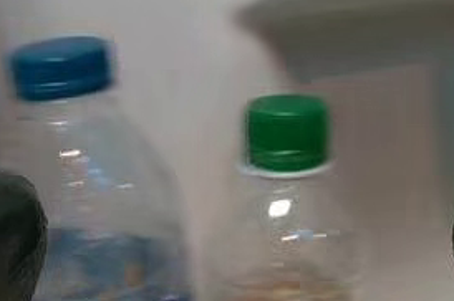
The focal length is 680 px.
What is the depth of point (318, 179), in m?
0.24
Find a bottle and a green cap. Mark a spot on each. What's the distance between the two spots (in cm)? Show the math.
Bottle: at (284, 252), depth ≈ 23.9 cm
Green cap: at (287, 124), depth ≈ 22.1 cm
Offset in the image plane ≈ 4.5 cm
Depth offset = 23.9 - 22.1 = 1.8 cm
Total distance = √(offset in the image plane² + depth offset²) = √(4.5² + 1.8²) = 4.8 cm
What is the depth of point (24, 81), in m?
0.20
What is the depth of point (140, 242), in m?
0.22
